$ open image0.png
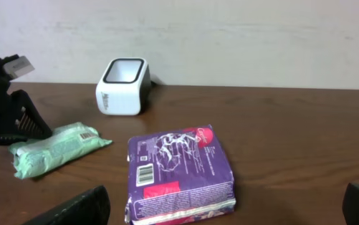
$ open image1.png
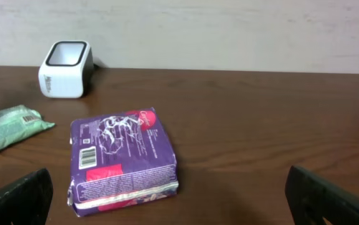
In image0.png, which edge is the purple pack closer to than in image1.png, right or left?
right
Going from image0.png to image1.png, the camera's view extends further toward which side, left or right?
right
